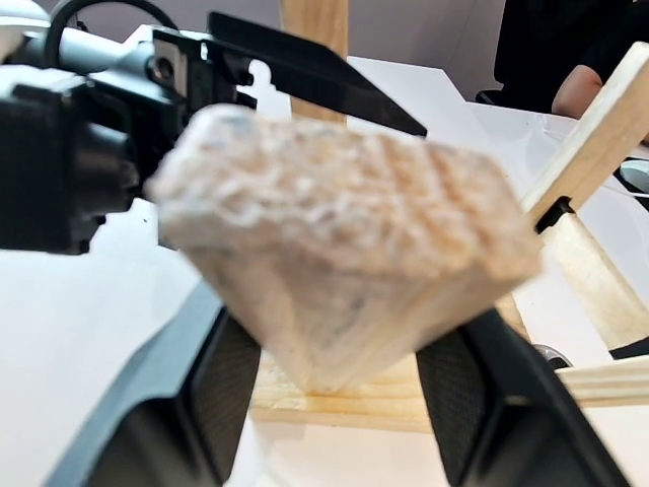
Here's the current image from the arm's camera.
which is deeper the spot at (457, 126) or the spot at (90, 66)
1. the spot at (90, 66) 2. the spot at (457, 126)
2
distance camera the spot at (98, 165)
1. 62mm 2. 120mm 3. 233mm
2
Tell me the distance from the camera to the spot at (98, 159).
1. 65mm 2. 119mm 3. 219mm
2
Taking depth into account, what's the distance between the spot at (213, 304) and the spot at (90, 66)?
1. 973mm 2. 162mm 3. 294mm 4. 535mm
2
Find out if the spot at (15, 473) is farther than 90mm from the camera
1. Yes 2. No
1
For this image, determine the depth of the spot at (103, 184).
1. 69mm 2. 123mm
2
